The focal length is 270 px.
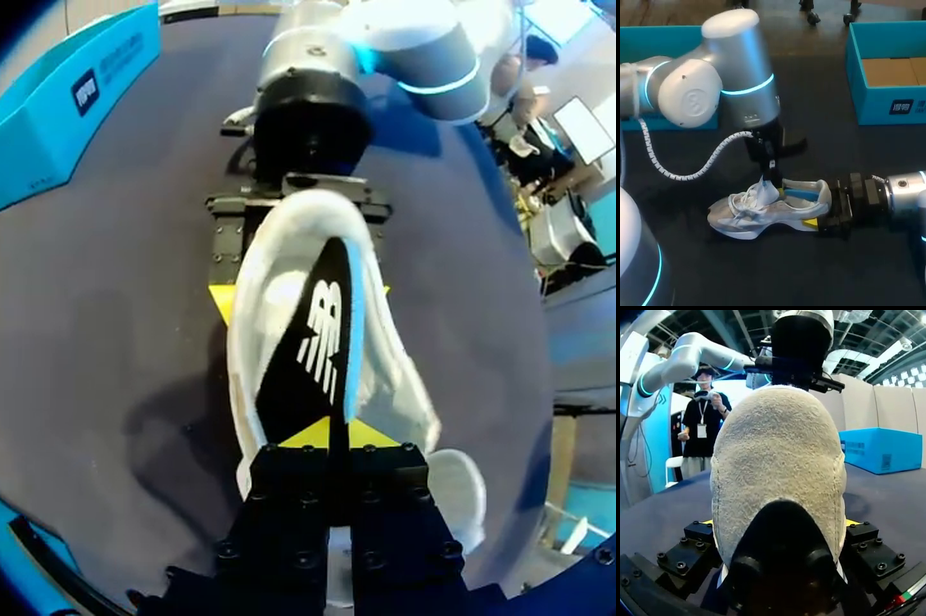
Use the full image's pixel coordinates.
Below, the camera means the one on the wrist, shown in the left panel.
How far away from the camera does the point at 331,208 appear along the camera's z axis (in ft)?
0.361

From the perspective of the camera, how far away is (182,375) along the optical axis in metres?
0.192

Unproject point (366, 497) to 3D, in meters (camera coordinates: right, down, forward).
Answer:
(0.015, 0.055, 0.064)

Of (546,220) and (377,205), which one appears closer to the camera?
(377,205)

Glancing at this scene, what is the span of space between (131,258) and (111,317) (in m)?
0.055

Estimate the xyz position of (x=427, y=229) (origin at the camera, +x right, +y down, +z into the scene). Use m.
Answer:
(0.130, -0.088, 0.269)

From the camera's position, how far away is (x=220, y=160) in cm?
24.5

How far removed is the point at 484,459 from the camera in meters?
0.214

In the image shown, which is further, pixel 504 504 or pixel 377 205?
pixel 504 504

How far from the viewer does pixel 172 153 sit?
0.779 ft

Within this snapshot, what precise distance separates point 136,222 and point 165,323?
0.106 m

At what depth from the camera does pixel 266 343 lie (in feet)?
0.465

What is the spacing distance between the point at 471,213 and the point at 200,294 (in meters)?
0.330

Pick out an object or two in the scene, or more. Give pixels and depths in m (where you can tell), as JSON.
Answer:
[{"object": "black insole", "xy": [318, 339]}, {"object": "shoe", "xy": [263, 323], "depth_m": 0.143}]

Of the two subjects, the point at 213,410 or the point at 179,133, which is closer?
the point at 213,410

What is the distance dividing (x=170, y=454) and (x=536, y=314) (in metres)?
0.451

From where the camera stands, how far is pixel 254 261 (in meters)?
0.126

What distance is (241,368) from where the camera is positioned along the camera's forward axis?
0.127 meters
